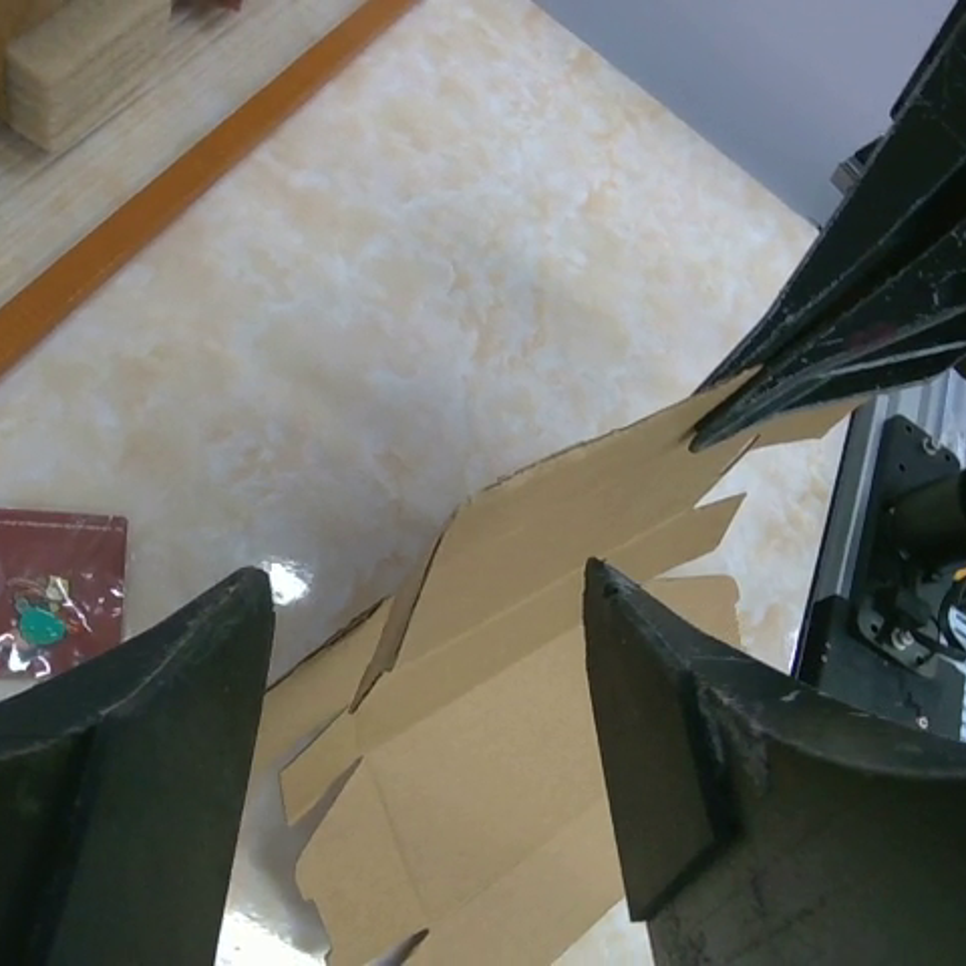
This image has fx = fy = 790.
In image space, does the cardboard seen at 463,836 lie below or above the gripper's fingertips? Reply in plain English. In the picture, the cardboard seen at 463,836 is below the gripper's fingertips.
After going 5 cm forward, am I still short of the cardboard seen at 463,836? no
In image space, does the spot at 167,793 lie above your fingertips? No.
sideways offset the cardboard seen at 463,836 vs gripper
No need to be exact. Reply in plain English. Seen from the wrist camera, the cardboard seen at 463,836 is offset from the fingertips by 2 cm right.
